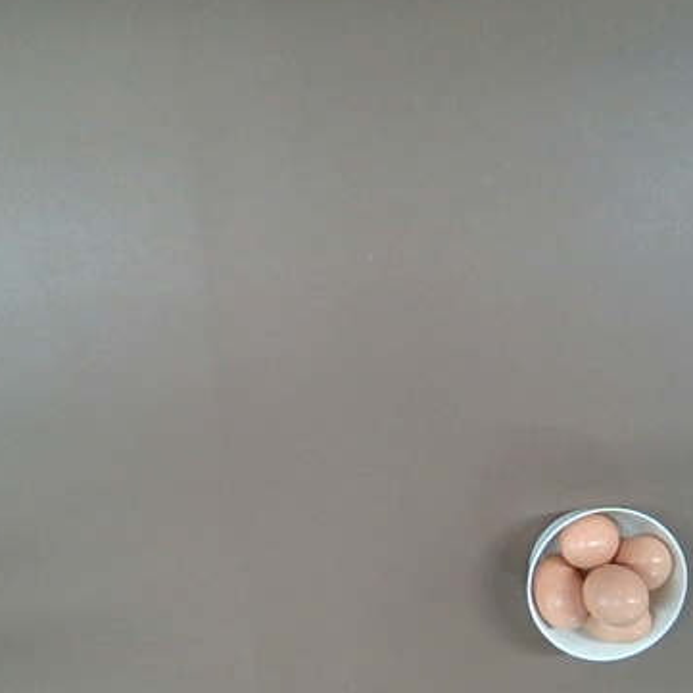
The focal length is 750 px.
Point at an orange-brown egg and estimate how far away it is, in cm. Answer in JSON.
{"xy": [555, 582], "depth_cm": 54.6}
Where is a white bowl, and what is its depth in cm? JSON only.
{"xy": [576, 642], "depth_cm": 55.4}
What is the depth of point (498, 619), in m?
0.59
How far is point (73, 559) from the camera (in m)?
0.59
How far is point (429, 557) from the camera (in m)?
0.59
